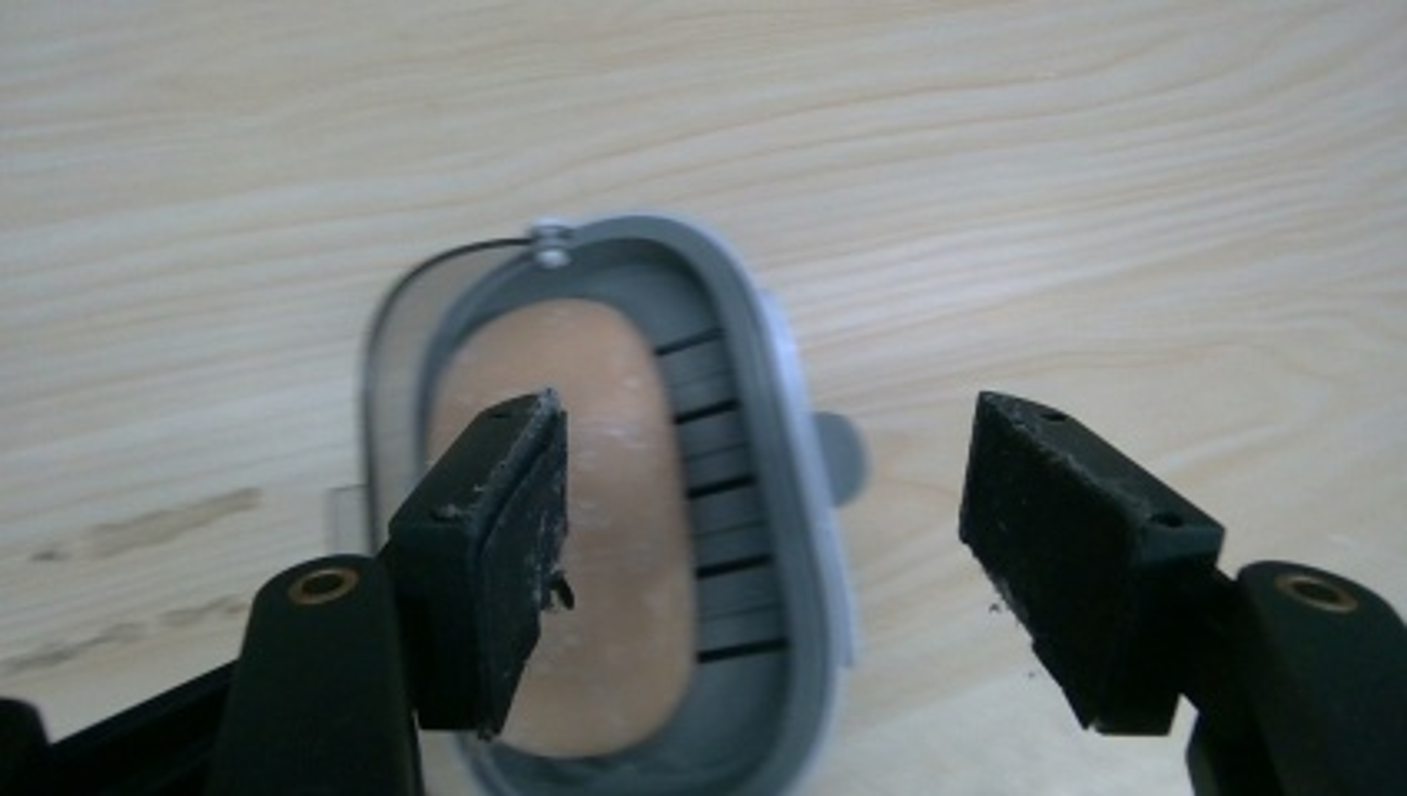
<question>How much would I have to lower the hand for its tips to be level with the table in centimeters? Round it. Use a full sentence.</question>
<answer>The tool tip's height over the table is 8 centimeters.</answer>
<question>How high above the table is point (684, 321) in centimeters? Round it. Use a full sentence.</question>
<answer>Relative to the table, the height of point (684, 321) is 4 centimeters.</answer>
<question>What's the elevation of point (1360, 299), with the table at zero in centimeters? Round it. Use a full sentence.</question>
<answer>Point (1360, 299) is 0 centimeters above the table.</answer>
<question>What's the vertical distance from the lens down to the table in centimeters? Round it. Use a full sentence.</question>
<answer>The camera is 19 centimeters above the table.</answer>
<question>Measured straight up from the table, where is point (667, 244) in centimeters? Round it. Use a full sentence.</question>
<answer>Point (667, 244) is 5 centimeters above the table.</answer>
